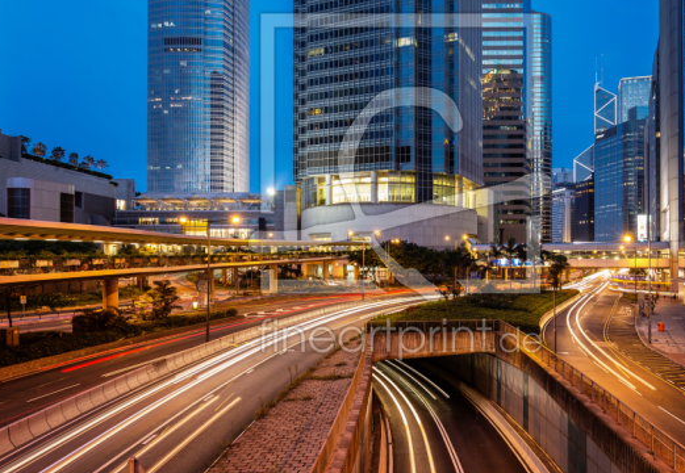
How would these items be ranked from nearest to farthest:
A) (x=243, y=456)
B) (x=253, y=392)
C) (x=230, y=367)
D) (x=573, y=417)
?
1. (x=243, y=456)
2. (x=573, y=417)
3. (x=253, y=392)
4. (x=230, y=367)

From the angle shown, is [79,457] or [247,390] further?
[247,390]

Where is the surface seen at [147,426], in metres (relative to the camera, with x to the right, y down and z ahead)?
(-6.95, 6.82, 21.70)

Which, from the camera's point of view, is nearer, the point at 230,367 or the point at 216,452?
the point at 216,452

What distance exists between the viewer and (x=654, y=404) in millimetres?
24708

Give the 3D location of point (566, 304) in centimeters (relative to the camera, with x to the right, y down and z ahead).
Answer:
(2681, 804, 6443)

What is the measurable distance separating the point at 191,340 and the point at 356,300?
82.7ft

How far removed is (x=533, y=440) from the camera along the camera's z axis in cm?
2799

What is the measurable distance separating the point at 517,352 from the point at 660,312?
3907 cm

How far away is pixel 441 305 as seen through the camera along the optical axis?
153ft

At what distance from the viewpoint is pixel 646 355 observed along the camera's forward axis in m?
35.6

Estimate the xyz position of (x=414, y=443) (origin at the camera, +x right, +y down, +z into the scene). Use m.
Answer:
(3.86, 10.59, 29.31)

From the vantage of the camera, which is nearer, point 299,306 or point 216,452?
point 216,452

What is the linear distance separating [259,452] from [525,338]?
17.9 m

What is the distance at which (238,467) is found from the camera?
17046 millimetres

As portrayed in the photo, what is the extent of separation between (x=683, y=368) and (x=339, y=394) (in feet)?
70.8

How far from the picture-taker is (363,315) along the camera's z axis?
166 ft

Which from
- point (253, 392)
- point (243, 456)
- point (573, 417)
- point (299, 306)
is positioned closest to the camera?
point (243, 456)

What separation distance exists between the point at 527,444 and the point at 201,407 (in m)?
15.7

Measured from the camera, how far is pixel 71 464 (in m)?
18.1

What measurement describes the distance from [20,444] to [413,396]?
25.1 m

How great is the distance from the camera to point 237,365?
31779mm

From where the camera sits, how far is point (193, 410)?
2355 centimetres
